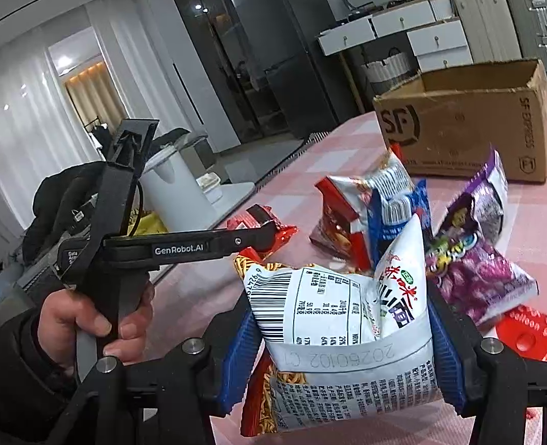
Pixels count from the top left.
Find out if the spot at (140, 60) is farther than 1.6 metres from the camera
yes

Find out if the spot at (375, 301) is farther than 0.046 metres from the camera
yes

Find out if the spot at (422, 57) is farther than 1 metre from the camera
yes

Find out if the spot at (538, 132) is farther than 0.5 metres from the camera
no

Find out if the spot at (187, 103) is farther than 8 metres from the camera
no

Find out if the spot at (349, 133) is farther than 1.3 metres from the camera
no

